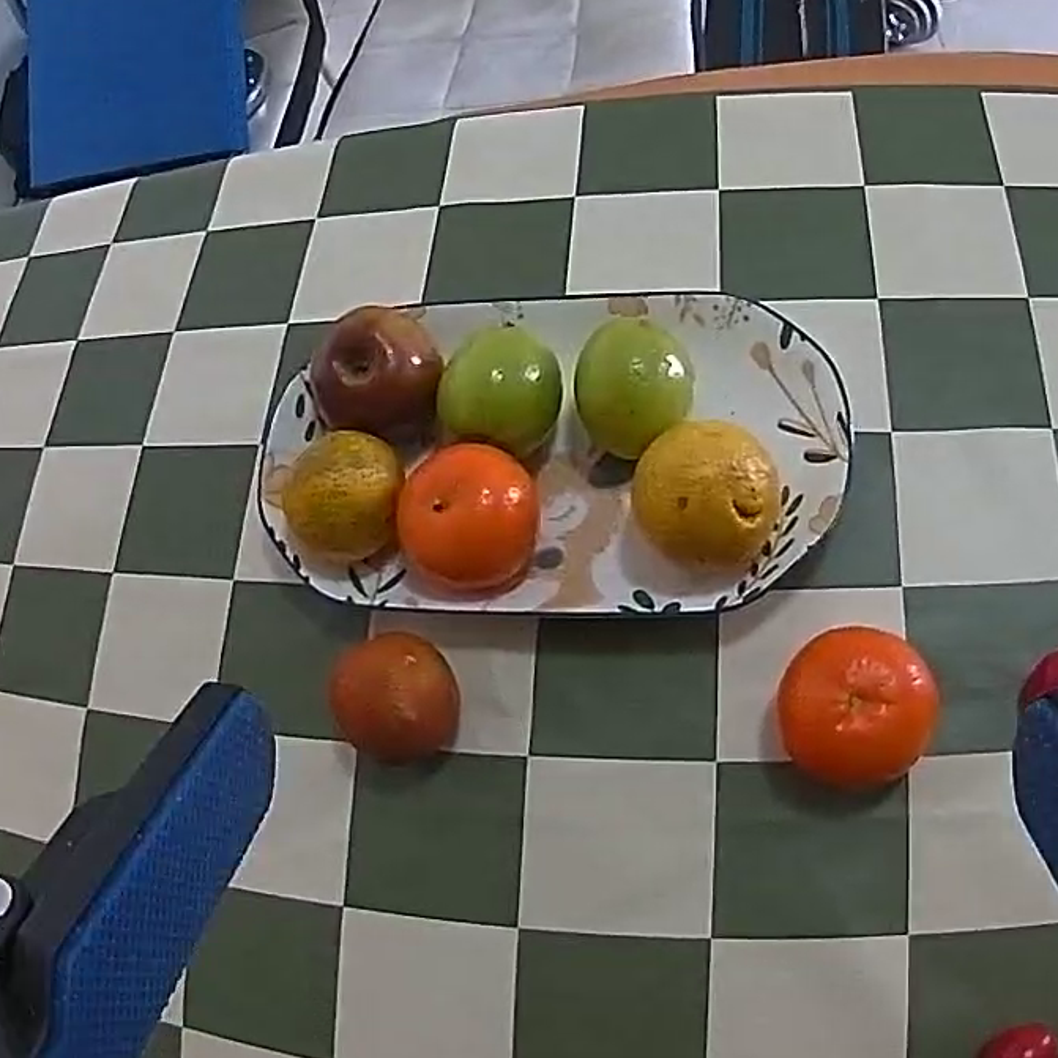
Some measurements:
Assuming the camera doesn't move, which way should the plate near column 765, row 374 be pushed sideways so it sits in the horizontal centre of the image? Left.
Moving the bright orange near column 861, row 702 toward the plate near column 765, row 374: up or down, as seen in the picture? Up.
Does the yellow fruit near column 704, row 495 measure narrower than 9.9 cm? Yes.
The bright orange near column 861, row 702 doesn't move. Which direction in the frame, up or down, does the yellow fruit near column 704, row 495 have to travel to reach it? Down.
